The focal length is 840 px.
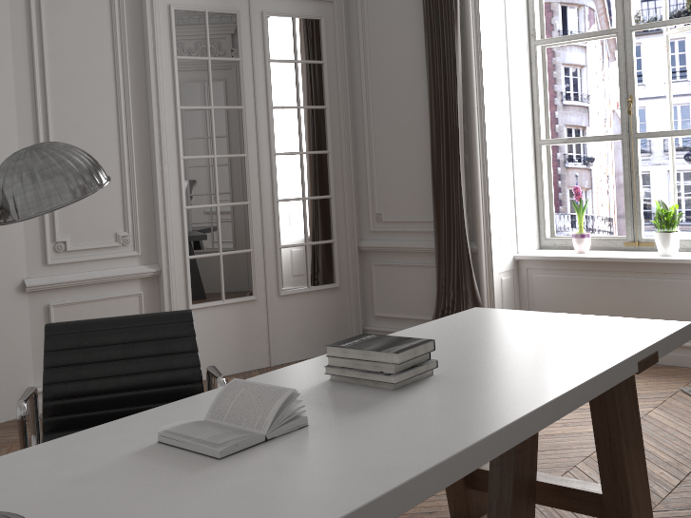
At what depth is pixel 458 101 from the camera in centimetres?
564

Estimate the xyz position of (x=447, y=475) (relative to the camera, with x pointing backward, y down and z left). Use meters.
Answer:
(-1.79, 0.45, -0.21)

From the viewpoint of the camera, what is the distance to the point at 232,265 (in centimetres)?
583

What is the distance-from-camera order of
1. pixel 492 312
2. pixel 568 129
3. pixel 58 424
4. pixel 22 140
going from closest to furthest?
pixel 58 424 < pixel 492 312 < pixel 22 140 < pixel 568 129

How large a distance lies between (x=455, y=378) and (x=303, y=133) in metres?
3.92

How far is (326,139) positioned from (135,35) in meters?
1.58

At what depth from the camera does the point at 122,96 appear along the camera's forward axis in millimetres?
5365

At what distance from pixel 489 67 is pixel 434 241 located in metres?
1.26

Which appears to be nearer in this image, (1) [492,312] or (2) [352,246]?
(1) [492,312]

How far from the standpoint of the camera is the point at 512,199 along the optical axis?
5.97 metres

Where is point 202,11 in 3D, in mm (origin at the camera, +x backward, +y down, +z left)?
(-5590, -1672, 966)

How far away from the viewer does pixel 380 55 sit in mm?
6155

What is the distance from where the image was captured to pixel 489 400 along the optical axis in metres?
2.20

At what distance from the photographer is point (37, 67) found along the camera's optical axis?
505 cm

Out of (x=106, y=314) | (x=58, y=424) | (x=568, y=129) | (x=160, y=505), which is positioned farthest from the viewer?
(x=568, y=129)

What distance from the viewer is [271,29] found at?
5.89 m

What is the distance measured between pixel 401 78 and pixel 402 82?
0.03 meters

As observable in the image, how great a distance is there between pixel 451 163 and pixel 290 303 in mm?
1540

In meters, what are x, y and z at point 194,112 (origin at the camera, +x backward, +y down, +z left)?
(-5.60, -0.98, 1.02)

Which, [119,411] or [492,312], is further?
[492,312]

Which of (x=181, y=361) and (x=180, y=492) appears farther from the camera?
(x=181, y=361)

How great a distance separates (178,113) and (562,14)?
4.89 metres

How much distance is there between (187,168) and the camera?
220 inches
